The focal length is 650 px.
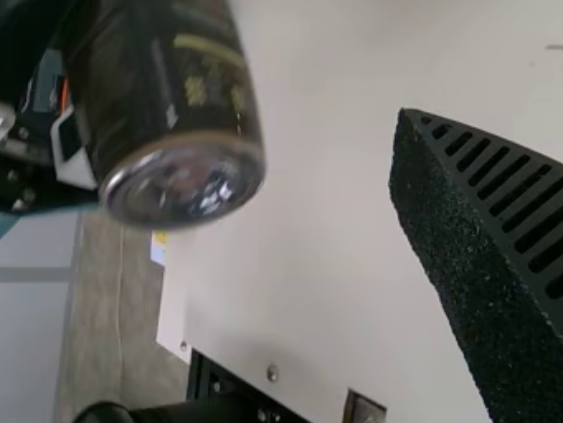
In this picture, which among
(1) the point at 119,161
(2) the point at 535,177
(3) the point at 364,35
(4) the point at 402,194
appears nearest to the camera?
(2) the point at 535,177

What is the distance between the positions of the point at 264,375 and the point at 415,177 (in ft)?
1.607

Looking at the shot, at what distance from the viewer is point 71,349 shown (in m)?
2.999

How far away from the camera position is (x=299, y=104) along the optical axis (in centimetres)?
55.6

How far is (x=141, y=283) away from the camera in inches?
96.38

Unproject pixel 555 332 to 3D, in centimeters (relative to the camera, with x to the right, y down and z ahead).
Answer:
(2.9, 1.3, 7.4)

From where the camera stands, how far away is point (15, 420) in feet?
9.702

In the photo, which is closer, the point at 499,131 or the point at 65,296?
the point at 499,131

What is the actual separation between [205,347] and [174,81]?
47.9cm

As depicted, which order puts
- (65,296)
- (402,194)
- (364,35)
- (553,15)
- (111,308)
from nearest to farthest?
(402,194)
(553,15)
(364,35)
(111,308)
(65,296)

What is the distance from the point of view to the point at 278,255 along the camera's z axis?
0.574 m

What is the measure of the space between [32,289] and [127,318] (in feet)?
2.014

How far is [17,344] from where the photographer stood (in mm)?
2872

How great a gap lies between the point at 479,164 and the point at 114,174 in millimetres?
140

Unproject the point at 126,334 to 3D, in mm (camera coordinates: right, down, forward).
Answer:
(-606, 476, 2541)

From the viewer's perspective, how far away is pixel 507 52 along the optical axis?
1.315ft

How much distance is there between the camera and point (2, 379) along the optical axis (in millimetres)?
2867

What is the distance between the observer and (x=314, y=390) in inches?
20.85

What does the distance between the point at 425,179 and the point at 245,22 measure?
54.9 cm

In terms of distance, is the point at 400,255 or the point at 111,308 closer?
the point at 400,255

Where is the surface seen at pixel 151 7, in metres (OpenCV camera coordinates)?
(-0.047, -0.073, 0.225)

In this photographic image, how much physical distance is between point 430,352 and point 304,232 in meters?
0.148

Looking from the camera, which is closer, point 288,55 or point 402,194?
point 402,194
